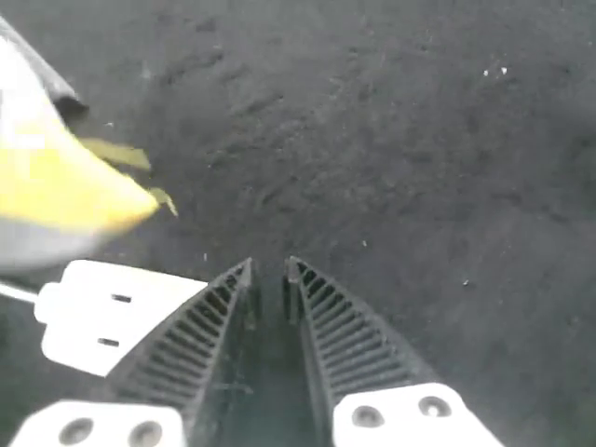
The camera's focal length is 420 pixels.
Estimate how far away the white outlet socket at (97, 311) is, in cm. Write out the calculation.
True size ≈ 3.3 cm
Edges: (85, 371), (107, 263)
Apparent size = √((107 - 85)² + (371 - 263)²) = 110 px
Distance from the camera = focal length · true size / apparent size = 420 · 3.3 / 110 = 12.6 cm
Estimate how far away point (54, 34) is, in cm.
15.4
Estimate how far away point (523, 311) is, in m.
0.14
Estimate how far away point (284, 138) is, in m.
0.15
